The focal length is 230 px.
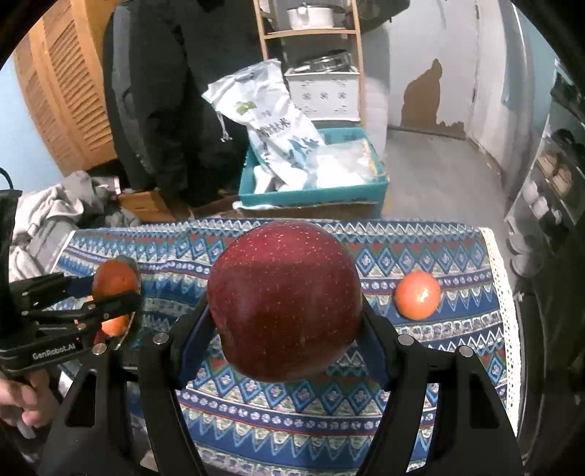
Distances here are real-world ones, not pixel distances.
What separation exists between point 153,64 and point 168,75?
0.06 m

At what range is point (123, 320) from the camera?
0.29 metres

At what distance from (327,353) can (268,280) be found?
0.127 ft

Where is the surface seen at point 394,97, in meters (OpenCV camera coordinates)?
(0.736, -0.918, 1.146)

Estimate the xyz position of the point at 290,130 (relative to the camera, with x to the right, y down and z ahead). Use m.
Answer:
(0.021, -0.284, 0.557)

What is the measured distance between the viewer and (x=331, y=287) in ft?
0.26

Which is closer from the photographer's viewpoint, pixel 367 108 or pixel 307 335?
pixel 307 335

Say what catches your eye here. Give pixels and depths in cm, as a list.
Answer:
- large dark red apple (285,300): 7.4 cm

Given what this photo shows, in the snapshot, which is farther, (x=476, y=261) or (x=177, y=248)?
(x=177, y=248)

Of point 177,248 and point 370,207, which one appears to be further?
point 370,207

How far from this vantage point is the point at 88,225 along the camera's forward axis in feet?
2.37

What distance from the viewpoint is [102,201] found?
2.541ft

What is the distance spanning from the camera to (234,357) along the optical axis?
3.24 inches

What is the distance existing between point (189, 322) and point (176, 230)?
403 millimetres

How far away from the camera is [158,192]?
825 millimetres

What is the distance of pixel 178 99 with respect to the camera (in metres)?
0.46

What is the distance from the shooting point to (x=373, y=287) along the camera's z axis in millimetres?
316

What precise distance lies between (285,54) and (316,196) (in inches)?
27.10
